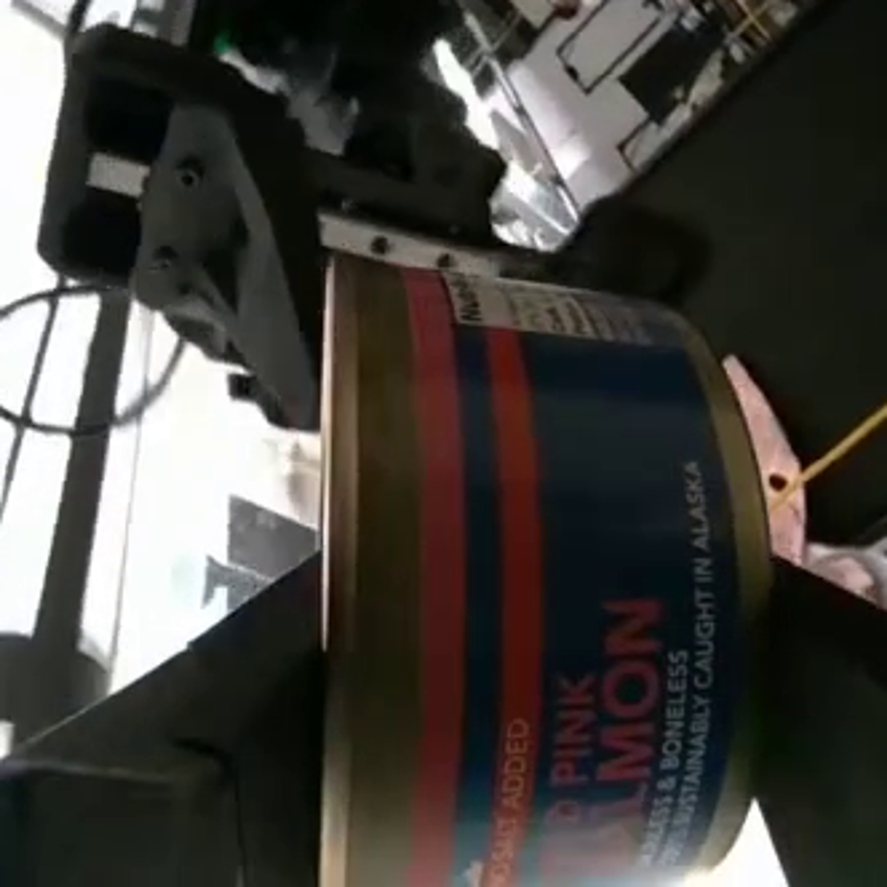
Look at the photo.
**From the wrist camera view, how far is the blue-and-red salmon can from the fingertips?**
Approximately 2.8 centimeters.

